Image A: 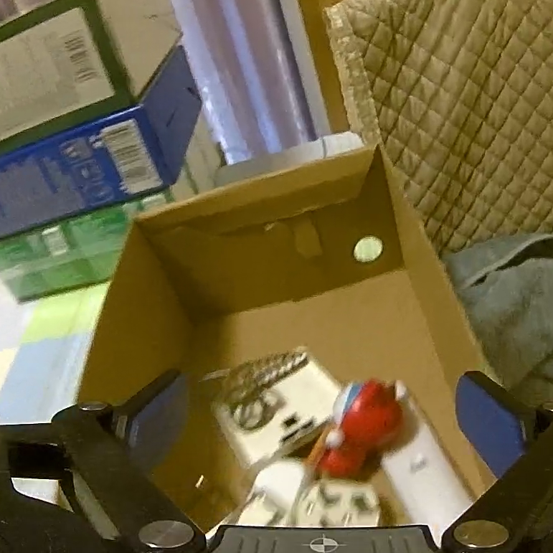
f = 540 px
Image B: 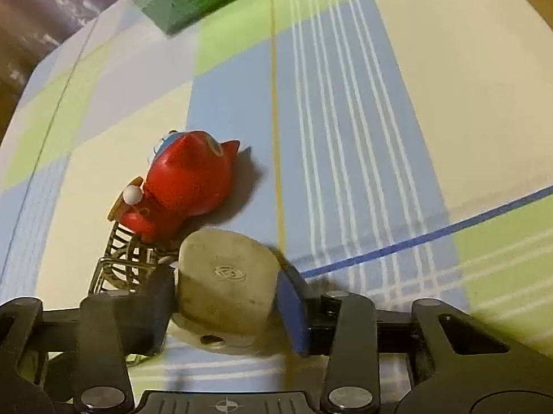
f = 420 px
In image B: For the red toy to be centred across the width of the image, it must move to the right.
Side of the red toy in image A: right.
